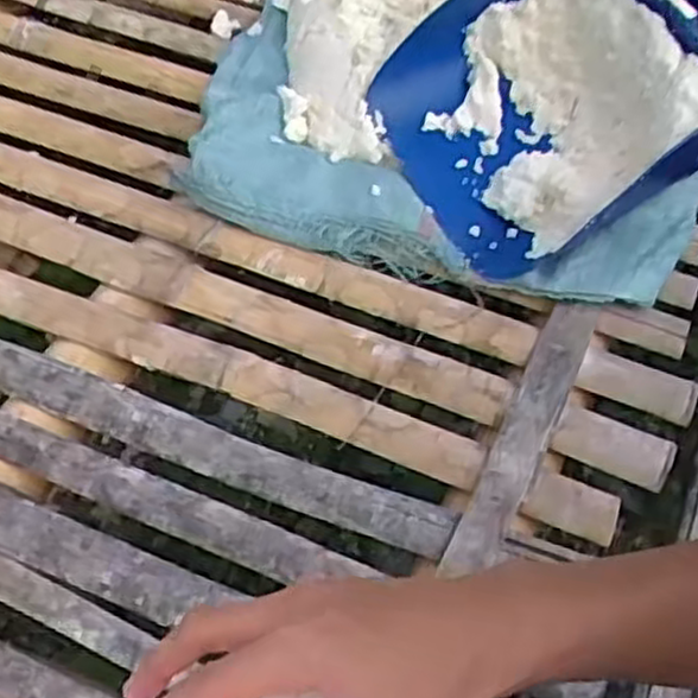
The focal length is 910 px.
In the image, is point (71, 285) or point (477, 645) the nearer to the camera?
point (477, 645)

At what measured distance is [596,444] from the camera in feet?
2.600

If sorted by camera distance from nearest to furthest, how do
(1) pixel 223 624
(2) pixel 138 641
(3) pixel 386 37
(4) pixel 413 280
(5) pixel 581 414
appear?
(1) pixel 223 624 < (2) pixel 138 641 < (5) pixel 581 414 < (4) pixel 413 280 < (3) pixel 386 37

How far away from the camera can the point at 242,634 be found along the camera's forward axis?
1.337 ft

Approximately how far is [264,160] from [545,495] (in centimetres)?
44.9

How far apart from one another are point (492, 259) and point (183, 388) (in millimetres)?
320

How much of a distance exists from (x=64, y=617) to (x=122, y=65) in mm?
626

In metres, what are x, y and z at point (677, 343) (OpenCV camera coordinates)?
(0.311, -0.005, 0.851)

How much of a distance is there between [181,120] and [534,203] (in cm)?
40.0

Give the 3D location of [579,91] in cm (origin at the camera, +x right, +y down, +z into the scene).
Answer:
(24.2, -26.9, 93.4)

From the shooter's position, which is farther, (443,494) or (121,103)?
(121,103)

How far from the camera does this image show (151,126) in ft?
3.295

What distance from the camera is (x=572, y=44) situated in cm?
94.1

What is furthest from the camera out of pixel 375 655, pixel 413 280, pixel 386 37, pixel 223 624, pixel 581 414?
pixel 386 37

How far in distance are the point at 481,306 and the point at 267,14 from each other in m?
0.468

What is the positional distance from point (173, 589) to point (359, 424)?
0.209 meters

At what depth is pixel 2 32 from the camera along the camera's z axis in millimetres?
1108

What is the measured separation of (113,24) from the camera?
1110 millimetres

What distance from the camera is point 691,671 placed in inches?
15.93

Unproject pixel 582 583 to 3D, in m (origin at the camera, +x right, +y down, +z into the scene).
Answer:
(0.104, 0.105, 0.406)

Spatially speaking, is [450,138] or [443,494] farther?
[450,138]

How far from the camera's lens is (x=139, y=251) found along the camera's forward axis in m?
0.912

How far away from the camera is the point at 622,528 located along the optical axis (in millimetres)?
755
